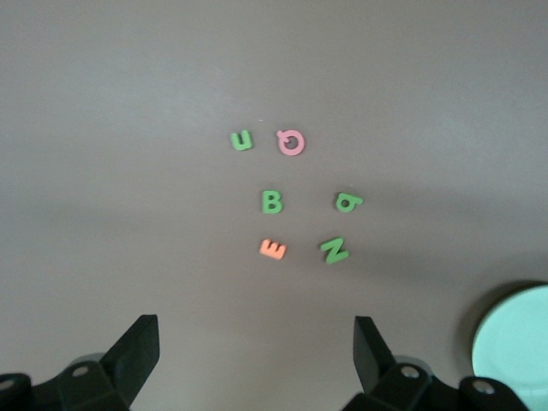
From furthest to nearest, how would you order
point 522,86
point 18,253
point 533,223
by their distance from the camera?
point 18,253, point 533,223, point 522,86

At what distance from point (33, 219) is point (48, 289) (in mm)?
108

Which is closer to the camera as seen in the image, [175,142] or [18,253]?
[175,142]

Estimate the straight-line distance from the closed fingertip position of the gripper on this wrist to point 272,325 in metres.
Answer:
0.343

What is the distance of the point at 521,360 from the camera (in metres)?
0.481

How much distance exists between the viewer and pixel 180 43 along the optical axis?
41.8 cm

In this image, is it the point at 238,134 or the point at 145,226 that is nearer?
the point at 238,134

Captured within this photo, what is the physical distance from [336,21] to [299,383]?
0.509m

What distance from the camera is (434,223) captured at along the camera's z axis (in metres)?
0.450

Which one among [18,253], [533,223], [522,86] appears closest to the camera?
[522,86]

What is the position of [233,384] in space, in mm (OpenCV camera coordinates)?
(-67, 272, 511)

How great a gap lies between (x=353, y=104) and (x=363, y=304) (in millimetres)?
278

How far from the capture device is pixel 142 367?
135 millimetres

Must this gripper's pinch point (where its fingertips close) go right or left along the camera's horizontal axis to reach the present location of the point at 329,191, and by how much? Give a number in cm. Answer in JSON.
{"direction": "right", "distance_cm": 8.1}

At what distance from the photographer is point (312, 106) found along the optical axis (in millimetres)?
427

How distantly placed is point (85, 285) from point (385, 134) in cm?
47.9

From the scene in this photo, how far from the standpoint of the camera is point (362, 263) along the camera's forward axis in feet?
1.525

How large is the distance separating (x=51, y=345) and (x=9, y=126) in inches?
13.02

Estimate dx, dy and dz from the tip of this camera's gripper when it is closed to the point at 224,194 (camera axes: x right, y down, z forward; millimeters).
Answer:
(-61, -82, 289)

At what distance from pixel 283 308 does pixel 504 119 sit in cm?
38.8

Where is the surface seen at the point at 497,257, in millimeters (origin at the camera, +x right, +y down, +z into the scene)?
(307, 67, 456)

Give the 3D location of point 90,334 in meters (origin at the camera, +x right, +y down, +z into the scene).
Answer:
(-0.285, 0.192, 0.504)

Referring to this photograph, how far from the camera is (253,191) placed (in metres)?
0.451

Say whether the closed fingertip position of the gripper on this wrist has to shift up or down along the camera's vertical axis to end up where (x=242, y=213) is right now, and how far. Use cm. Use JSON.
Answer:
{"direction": "up", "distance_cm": 5.6}

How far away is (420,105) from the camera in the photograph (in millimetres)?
422

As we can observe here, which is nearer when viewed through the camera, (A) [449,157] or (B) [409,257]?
(A) [449,157]

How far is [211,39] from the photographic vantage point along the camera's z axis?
1.364 feet
